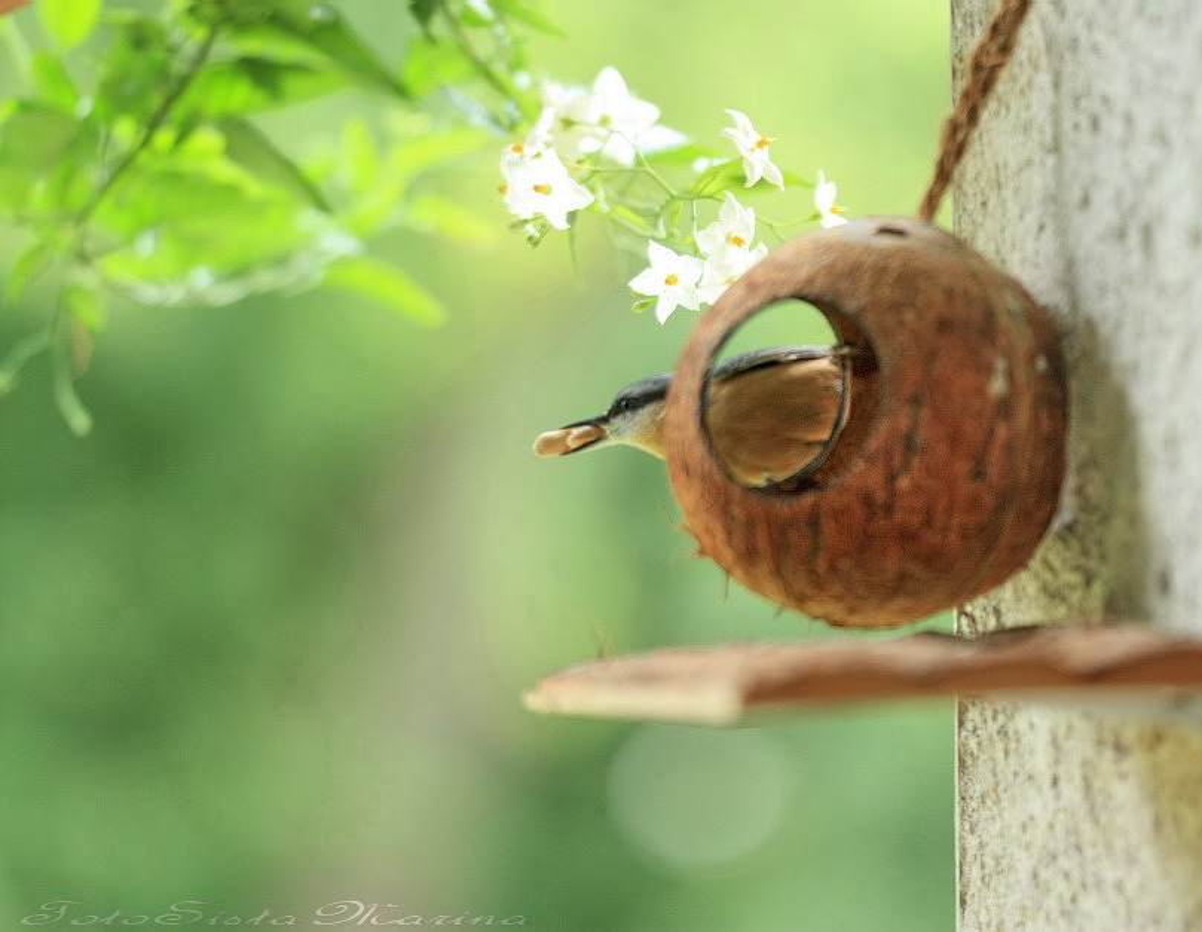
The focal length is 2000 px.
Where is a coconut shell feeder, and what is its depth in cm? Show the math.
Position in the image: (899, 434)
Edge pixels: (807, 613), (967, 247)
Apparent span = sqrt((967 - 807)^2 + (613 - 247)^2) = 399 px
Real span: about 9.7 cm
Depth = focal length * real span / apparent span = 2000 * 9.7 / 399 = 48.6 cm
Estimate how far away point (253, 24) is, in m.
0.695
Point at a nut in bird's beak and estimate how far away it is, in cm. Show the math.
Position in the image: (571, 437)
Edge pixels: (535, 449), (605, 428)
Apparent span = sqrt((605 - 535)^2 + (449 - 428)^2) = 73 px
Real span: about 2.2 cm
Depth = focal length * real span / apparent span = 2000 * 2.2 / 73 = 60.3 cm
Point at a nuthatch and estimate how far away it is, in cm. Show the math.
Position in the image: (737, 412)
Edge pixels: (535, 442), (847, 397)
Apparent span = sqrt((847 - 535)^2 + (442 - 397)^2) = 315 px
Real span: about 8.8 cm
Depth = focal length * real span / apparent span = 2000 * 8.8 / 315 = 55.9 cm
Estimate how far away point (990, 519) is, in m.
0.480
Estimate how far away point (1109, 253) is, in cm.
48.3
